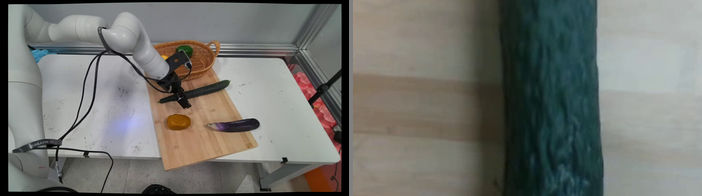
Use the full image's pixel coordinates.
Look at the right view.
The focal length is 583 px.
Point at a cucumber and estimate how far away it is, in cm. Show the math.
Pixel: (550, 127)
Edge pixels: (505, 115), (598, 115)
Apparent size = 598 - 505 = 93 px
True size ≈ 2.8 cm
Distance = focal length · true size / apparent size = 583 · 2.8 / 93 = 17.6 cm
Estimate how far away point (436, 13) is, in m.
0.24
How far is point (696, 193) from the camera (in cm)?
22.7
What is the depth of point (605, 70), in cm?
23.7
